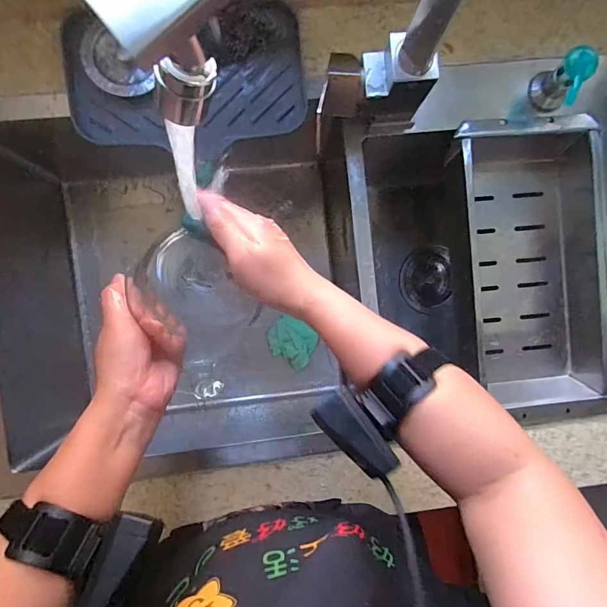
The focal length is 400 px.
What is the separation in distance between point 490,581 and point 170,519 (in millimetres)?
352

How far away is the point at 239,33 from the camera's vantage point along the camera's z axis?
431 mm

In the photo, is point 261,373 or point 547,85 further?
point 261,373

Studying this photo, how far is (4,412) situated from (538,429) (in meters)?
0.61

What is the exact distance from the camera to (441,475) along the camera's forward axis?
10.70 inches

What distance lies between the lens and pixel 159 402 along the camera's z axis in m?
0.33

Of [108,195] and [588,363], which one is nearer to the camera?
[588,363]

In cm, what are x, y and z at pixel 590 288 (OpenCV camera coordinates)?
(34.9, -1.7, 48.1)

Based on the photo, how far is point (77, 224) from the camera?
61.9cm

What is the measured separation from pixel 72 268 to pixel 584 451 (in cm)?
73.4

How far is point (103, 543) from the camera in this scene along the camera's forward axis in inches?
10.92

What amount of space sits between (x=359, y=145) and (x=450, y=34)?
0.560 ft

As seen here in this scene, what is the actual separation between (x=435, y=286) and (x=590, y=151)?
256 millimetres

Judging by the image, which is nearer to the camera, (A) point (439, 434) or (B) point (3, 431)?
(A) point (439, 434)

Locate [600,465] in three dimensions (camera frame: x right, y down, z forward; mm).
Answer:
(366, 199, 473)

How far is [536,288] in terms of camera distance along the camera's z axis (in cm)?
53.7

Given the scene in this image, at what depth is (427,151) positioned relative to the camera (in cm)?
60.5

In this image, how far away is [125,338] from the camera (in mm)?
335

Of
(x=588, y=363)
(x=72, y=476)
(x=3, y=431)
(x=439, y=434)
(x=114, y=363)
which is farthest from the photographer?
(x=588, y=363)

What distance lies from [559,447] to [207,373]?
49.0 cm

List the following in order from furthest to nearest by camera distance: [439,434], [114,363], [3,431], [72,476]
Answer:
1. [3,431]
2. [114,363]
3. [72,476]
4. [439,434]

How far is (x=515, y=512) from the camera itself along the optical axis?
22.8cm

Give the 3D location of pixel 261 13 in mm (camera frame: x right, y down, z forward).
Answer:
(-40, -290, 427)
